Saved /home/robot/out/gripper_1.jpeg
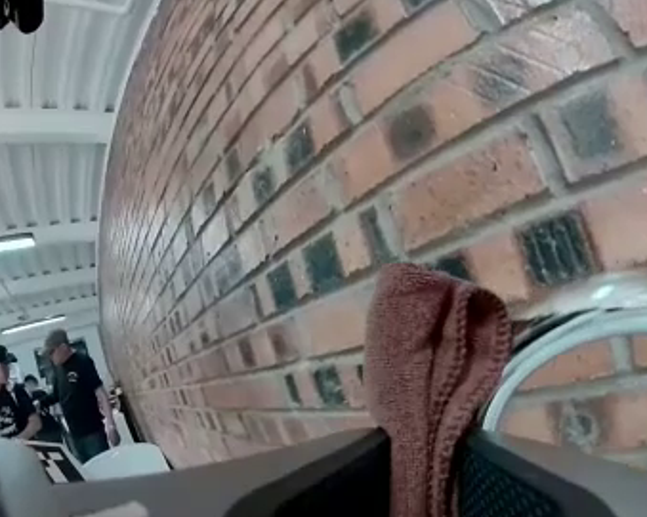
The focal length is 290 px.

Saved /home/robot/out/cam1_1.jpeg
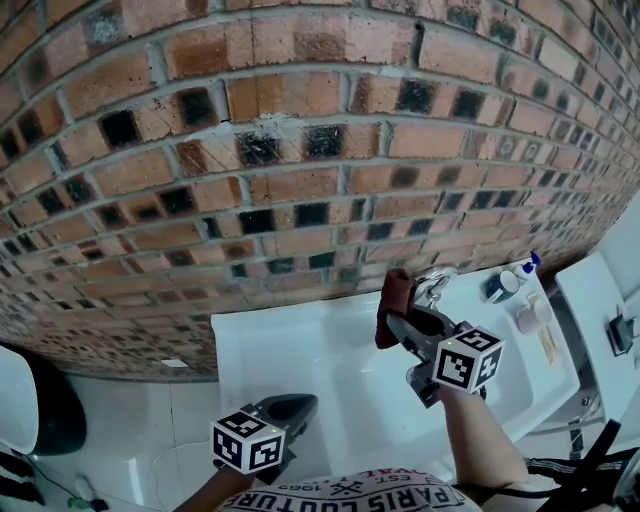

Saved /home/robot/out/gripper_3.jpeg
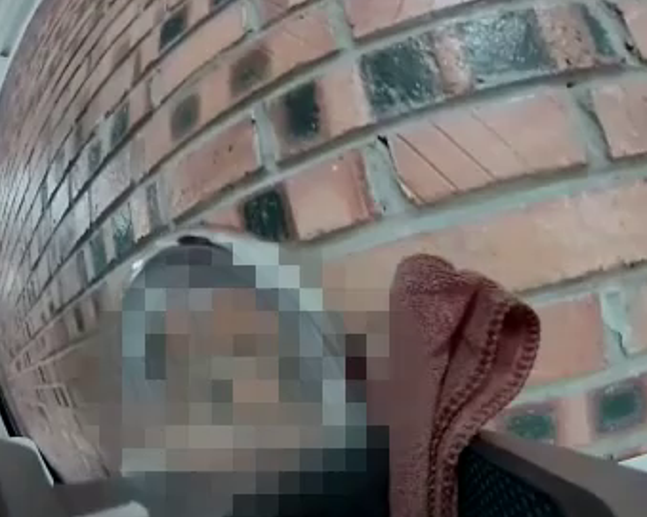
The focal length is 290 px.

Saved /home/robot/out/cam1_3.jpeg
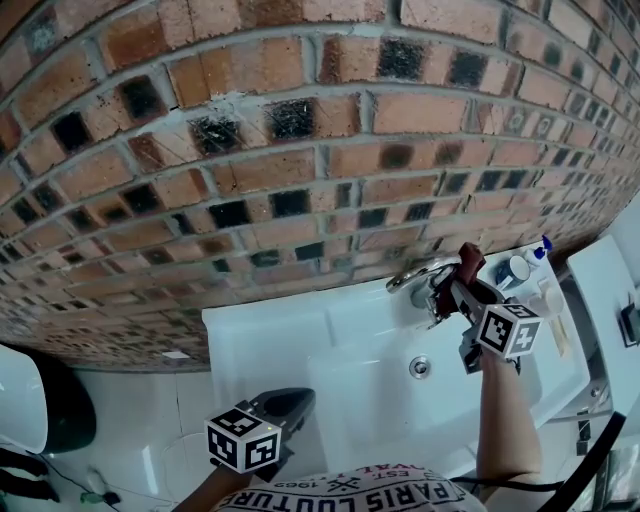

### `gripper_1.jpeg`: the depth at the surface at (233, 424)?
54.3 centimetres

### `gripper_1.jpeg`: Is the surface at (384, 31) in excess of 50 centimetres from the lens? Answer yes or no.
No

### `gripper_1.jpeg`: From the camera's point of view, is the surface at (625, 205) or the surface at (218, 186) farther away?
The surface at (218, 186)

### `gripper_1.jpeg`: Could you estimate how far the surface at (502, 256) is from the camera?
16.1 centimetres

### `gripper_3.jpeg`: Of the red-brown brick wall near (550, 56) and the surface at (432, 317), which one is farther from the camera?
The red-brown brick wall near (550, 56)

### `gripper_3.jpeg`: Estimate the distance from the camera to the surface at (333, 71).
18.7 centimetres

